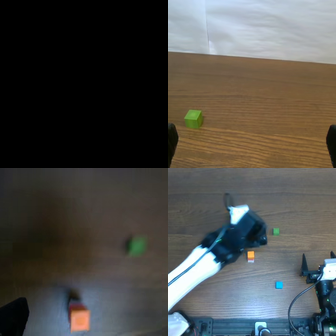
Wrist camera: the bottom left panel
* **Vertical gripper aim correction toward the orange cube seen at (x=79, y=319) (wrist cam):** down
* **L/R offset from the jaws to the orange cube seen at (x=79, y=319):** 3.6 cm to the left
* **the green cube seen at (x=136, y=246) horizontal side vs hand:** right
